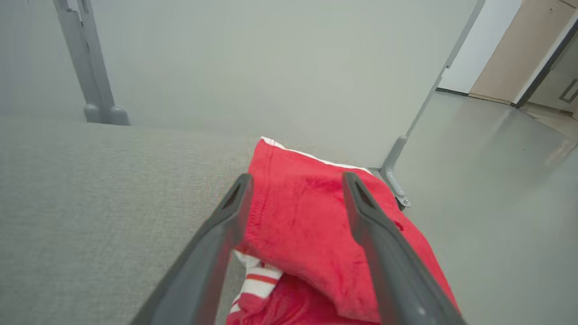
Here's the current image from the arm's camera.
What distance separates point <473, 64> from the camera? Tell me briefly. Around 2428 mm.
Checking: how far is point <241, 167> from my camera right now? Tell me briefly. Point <241, 167> sits about 308 mm away.
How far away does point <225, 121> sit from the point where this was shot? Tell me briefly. Roughly 691 mm.
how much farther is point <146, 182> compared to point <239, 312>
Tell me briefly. Looks like 116 mm.
